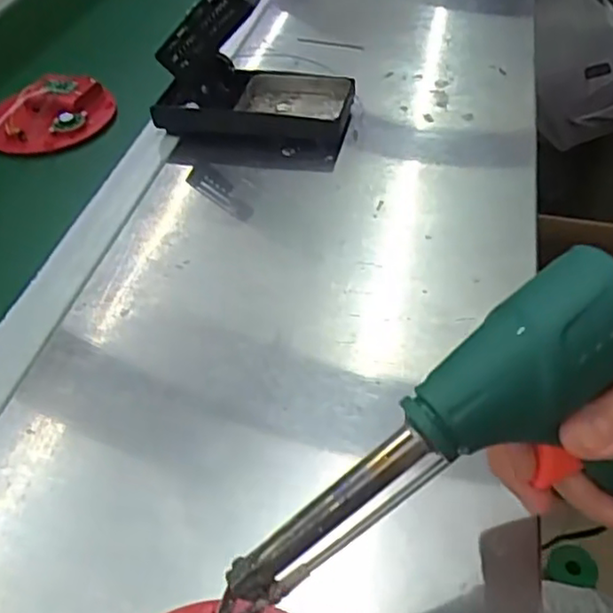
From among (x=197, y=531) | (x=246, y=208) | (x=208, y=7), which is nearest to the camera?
(x=197, y=531)

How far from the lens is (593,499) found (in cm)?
26.7

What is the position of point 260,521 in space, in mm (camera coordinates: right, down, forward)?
(-23, 107, 324)

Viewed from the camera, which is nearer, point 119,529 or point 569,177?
point 119,529

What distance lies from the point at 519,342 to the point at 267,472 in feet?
0.575

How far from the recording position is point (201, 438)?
0.359m

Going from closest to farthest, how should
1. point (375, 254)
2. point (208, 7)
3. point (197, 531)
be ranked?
point (197, 531)
point (375, 254)
point (208, 7)

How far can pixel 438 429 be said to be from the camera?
0.718 feet

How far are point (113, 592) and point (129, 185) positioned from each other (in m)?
0.353

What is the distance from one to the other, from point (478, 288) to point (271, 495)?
7.57 inches

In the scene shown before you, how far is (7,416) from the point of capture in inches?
15.25

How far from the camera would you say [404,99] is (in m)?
0.654

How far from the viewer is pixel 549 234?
0.988m

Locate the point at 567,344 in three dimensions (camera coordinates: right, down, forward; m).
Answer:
(0.084, 0.012, 0.213)

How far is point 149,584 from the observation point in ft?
0.997

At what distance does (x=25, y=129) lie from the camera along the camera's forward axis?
0.634 meters

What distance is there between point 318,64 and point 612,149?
2.050 feet

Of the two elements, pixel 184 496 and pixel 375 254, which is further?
pixel 375 254

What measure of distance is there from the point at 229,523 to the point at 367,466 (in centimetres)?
12.8

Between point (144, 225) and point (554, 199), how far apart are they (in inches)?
33.62

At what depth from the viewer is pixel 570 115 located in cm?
100.1

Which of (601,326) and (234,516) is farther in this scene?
(234,516)

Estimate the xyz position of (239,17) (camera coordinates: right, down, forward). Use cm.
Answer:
(-5.6, -24.1, 54.8)
